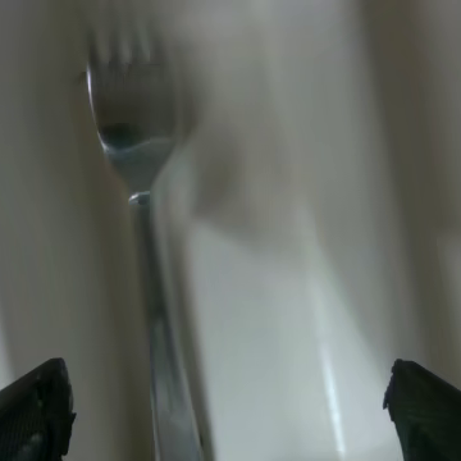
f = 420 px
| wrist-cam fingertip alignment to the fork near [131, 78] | left: 36 mm / up: 58 mm |
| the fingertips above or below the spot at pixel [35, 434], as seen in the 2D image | above |
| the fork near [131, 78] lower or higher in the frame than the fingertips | higher |
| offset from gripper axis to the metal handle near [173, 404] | left: 20 mm / down: 51 mm |
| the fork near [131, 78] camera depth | 153 mm |
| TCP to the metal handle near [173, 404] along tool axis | 40 mm |
